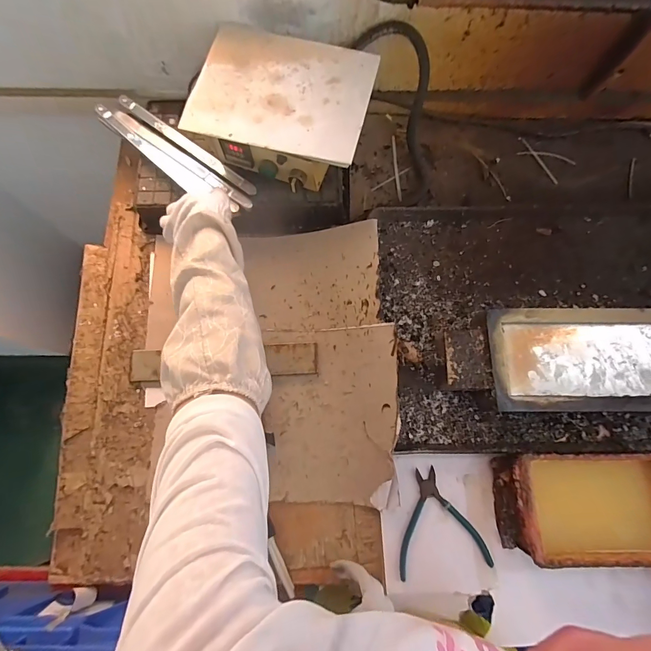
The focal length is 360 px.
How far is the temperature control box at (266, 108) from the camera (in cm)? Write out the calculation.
Endpoints: (193, 86), (360, 133)
Physical size ≈ 26.8 cm
Size in pixels = sqrt((360 - 193)^2 + (133 - 86)^2) = 173 px
Distance = focal length * physical size / size in pixels = 360 * 26.8 / 173 = 55.8 cm
